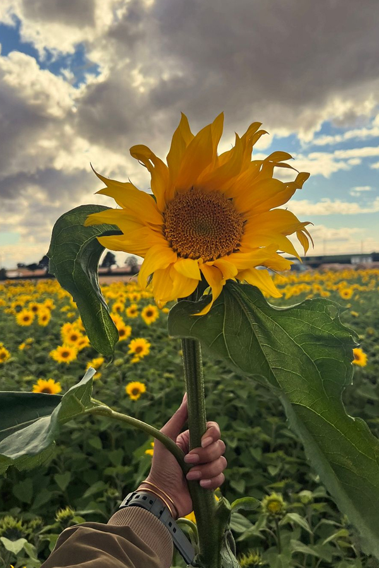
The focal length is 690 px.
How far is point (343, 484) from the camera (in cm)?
65.6
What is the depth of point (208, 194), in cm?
72.9
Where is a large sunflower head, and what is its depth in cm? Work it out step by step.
Location: (205, 214)
Opposite edges: (86, 224), (302, 184)
Span in the image = √((302 − 86)² + (224 − 184)²) = 220 px
Physical span ≈ 22.6 cm
Depth = focal length × physical span ÷ span in the image = 690 × 22.6 ÷ 220 = 70.9 cm
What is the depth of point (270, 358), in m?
0.674
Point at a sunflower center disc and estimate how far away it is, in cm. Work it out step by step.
Location: (203, 225)
Opposite edges: (164, 216), (242, 234)
Span in the image = √((242 − 164)² + (234 − 216)²) = 80 px
Physical span ≈ 8.3 cm
Depth = focal length × physical span ÷ span in the image = 690 × 8.3 ÷ 80 = 71.6 cm
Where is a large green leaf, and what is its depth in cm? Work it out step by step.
Location: (84, 272)
Opposite edges: (70, 211), (103, 354)
Span in the image = √((103 − 70)² + (354 − 211)²) = 147 px
Physical span ≈ 16.4 cm
Depth = focal length × physical span ÷ span in the image = 690 × 16.4 ÷ 147 = 77.0 cm
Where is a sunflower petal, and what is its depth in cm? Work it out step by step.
Location: (179, 147)
Opposite edges: (171, 182), (185, 115)
Span in the image = √((185 − 171)² + (182 − 115)²) = 68 px
Physical span ≈ 6.9 cm
Depth = focal length × physical span ÷ span in the image = 690 × 6.9 ÷ 68 = 70.0 cm
